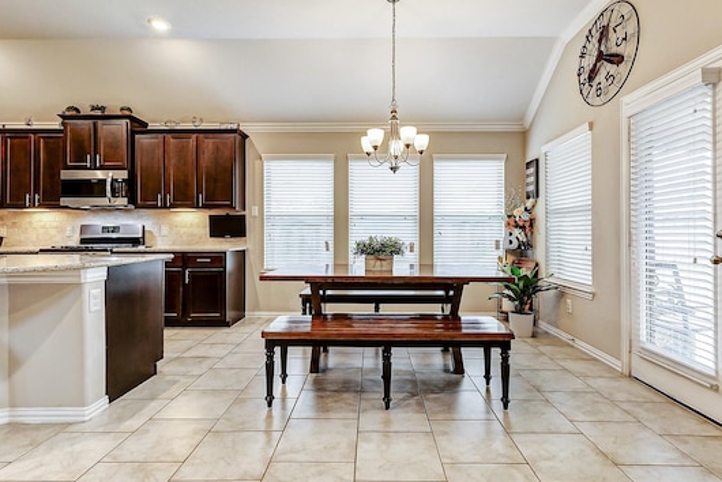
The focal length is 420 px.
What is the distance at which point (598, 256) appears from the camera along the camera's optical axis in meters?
3.62

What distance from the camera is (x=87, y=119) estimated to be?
5068mm

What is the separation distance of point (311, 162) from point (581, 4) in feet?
11.3

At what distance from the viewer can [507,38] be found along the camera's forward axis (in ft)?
14.1

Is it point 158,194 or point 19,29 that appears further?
point 158,194

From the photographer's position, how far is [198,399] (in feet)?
9.45

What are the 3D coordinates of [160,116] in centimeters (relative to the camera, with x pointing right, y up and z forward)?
(-261, 162, 538)

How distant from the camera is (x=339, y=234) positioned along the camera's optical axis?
18.3 feet

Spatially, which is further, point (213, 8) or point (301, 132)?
point (301, 132)

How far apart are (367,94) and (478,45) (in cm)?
140

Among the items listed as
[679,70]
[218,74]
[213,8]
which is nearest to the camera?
[679,70]

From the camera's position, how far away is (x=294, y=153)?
18.2ft

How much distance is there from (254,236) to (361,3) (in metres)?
3.22

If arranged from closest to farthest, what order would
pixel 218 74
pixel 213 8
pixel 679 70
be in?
pixel 679 70 → pixel 213 8 → pixel 218 74

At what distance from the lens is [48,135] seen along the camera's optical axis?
5.22 metres

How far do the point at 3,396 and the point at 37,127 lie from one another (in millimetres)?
4238

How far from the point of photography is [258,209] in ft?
18.4

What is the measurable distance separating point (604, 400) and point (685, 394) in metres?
0.47

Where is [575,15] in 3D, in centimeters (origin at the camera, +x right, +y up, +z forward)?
(197, 207, 372)

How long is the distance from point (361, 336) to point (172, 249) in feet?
10.8

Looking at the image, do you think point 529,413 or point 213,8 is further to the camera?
point 213,8

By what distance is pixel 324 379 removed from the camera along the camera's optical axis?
326cm

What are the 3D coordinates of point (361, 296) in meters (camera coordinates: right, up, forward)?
(0.01, -0.51, 3.91)
